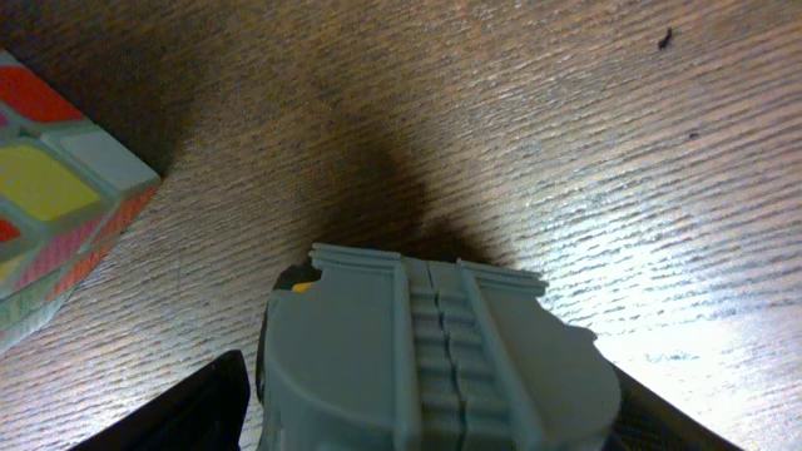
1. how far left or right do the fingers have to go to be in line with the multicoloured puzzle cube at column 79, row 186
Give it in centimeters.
5.9 centimeters to the left to line up with the multicoloured puzzle cube at column 79, row 186.
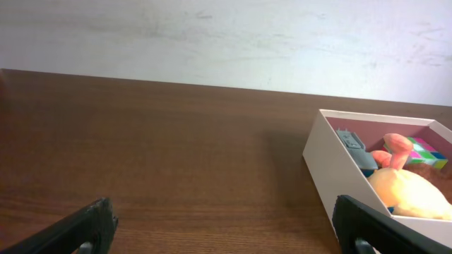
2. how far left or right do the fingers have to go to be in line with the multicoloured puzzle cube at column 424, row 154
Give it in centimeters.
29.6 centimeters to the right to line up with the multicoloured puzzle cube at column 424, row 154.
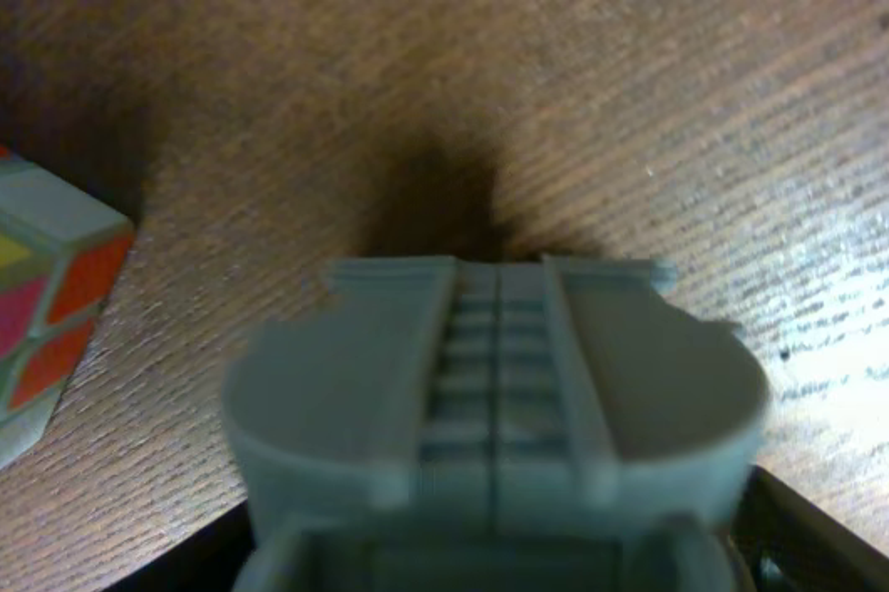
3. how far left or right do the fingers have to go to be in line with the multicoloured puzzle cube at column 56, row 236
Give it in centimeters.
6.7 centimeters to the left to line up with the multicoloured puzzle cube at column 56, row 236.
